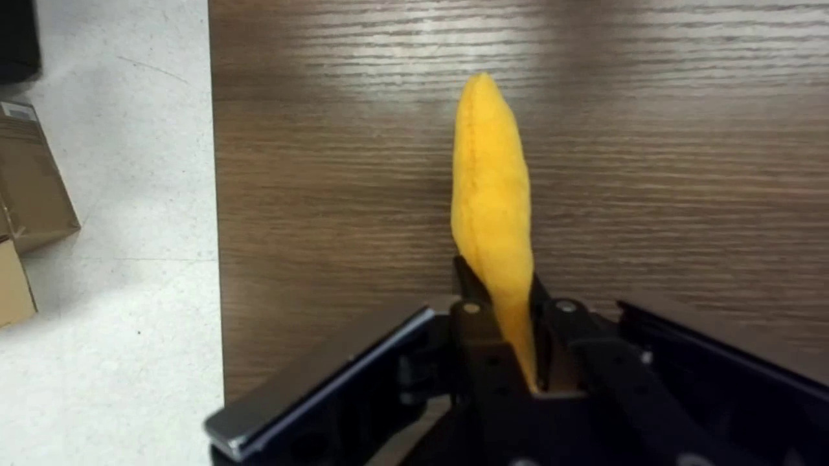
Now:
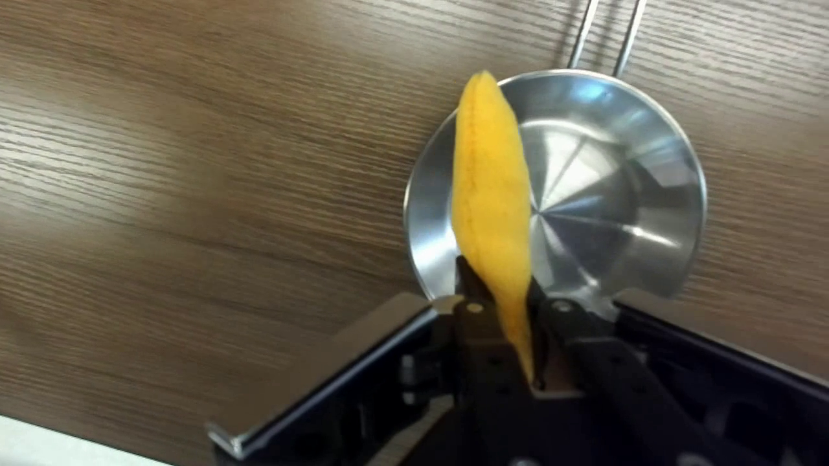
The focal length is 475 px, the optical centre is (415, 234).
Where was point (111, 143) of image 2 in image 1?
hidden
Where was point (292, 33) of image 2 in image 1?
[670, 206]
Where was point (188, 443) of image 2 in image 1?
out of view
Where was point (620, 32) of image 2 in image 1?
out of view
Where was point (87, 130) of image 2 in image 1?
hidden
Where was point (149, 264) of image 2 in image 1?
out of view
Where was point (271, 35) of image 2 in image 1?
[638, 215]
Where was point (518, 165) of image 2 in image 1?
moved
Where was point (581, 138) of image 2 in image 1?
out of view
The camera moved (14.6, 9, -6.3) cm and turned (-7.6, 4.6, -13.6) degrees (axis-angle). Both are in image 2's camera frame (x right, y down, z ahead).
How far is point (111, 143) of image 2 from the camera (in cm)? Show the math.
Same point in image 1: hidden, so can't triangulate
Depth ≈ 26.7 cm
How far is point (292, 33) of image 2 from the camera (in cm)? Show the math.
Same point in image 1: (670, 206)
Lens distortion: small
With the camera's turn undone = (670, 206) rotated by (7.6, -4.6, 13.6) degrees = (632, 200)
Shift in x = 632 - 292 = 340 px
Pixels from centre = 632 - 415 = 217 px
Depth = (focal length * move right - pixels from centre * move ahead) / shift = (475 * 14.6 - 217 * (-6.3)) / 340 = (6935 - (-1367.1)) / 340 = 8302.1 / 340 = 24.4 cm
